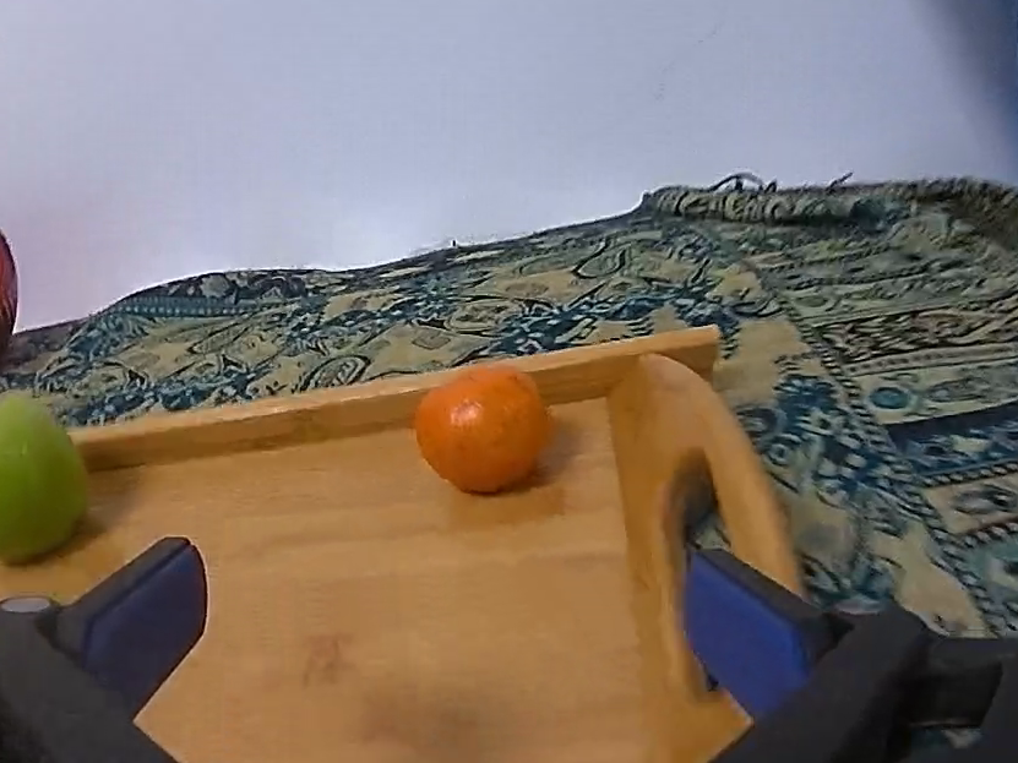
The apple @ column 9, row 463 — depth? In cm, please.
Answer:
Around 29.7 cm.
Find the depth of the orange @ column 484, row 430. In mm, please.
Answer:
Around 279 mm.
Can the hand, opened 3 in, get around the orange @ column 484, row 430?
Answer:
Yep.
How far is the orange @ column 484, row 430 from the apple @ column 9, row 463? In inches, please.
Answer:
Around 6.6 in.
